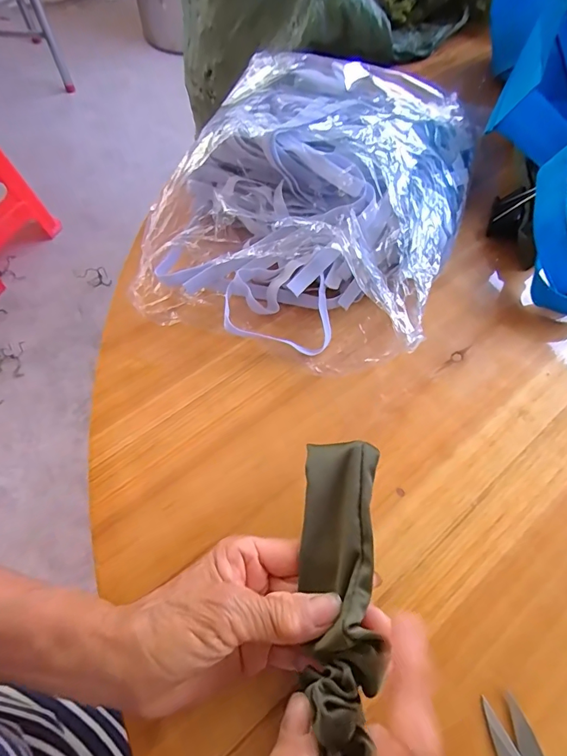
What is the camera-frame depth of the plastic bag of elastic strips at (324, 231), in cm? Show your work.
Edge pixels: (406, 72), (313, 369)
Actual size across the line of sight ≈ 27.1 cm
Apparent size = √((406 - 313)² + (369 - 72)²) = 311 px
Focal length ≈ 410 px
Distance = focal length × actual size / apparent size = 410 × 27.1 / 311 = 35.7 cm
